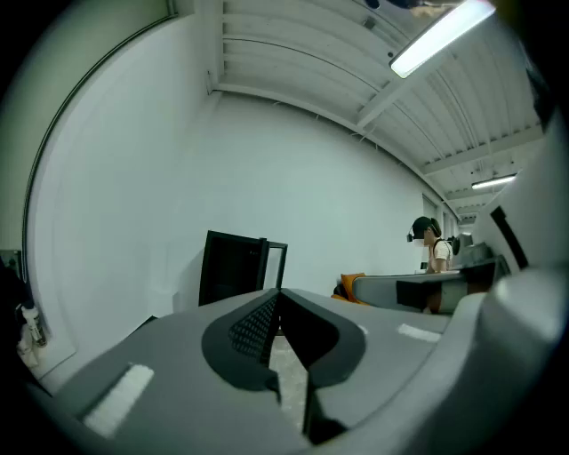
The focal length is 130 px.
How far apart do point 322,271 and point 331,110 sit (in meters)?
2.000

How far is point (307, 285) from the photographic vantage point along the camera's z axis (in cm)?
133.7

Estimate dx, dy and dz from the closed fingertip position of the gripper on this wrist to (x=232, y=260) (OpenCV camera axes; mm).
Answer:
(-442, 236, 966)

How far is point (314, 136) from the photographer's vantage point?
1478 millimetres

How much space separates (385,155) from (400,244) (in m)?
1.513

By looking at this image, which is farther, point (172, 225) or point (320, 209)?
point (320, 209)

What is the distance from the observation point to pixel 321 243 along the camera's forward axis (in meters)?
1.402

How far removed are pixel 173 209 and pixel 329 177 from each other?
1684mm

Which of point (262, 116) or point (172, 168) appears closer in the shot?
point (172, 168)

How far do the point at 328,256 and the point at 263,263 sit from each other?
33.48 inches

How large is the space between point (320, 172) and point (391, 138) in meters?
1.552

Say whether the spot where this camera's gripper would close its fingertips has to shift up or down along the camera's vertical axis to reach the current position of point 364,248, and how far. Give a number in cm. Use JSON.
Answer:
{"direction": "down", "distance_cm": 22.0}

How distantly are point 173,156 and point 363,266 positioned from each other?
2425 mm

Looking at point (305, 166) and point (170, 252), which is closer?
point (170, 252)

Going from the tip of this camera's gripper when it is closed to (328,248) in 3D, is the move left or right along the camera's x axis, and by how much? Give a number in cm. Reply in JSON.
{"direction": "right", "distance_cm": 48.2}

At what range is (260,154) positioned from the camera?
1.302 meters

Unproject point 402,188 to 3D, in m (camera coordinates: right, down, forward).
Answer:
(2.045, -0.656, 1.829)

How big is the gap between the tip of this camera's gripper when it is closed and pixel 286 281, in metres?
1.281

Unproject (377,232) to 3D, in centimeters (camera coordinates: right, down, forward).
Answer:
(126.7, 7.7, 160.4)

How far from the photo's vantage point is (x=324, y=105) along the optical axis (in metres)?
1.335

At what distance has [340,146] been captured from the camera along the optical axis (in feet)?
5.133

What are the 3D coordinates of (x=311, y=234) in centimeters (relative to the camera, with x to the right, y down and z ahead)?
(29.1, 7.8, 138.3)

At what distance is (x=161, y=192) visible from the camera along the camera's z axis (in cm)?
95.6

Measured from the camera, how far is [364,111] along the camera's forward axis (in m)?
1.270

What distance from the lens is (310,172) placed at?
1.429 meters
